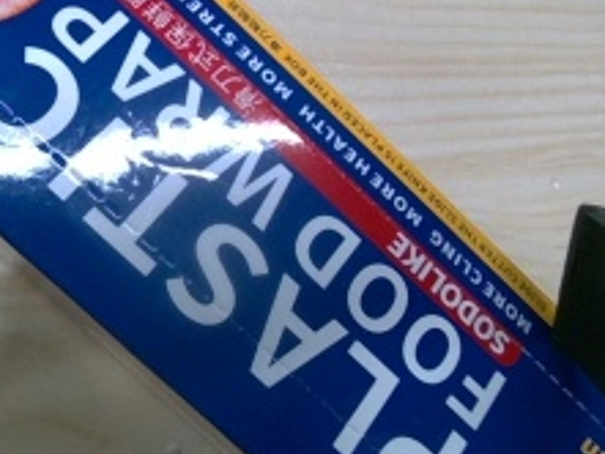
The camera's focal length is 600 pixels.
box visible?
yes
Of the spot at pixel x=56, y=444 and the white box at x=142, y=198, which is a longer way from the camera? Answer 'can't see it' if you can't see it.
can't see it
